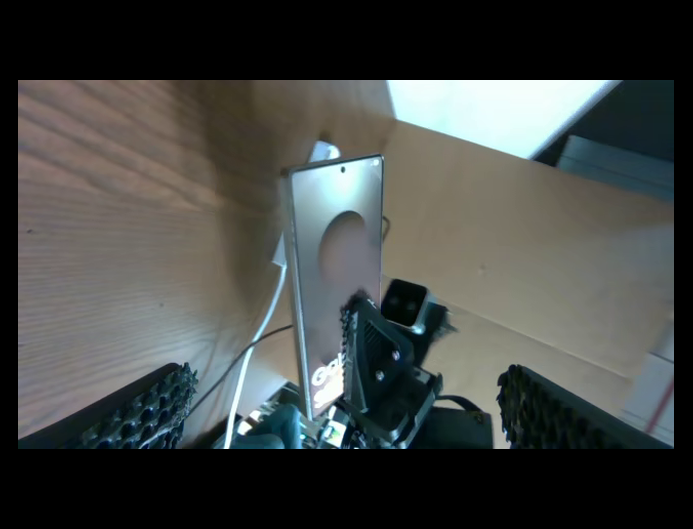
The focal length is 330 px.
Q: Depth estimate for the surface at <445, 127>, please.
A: 838 millimeters
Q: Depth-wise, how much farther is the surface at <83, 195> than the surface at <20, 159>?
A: 38 millimeters
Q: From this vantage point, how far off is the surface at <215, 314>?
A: 434 millimeters
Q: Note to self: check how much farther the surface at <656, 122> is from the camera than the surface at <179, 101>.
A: 407 millimeters
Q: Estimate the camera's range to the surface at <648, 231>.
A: 746 millimeters
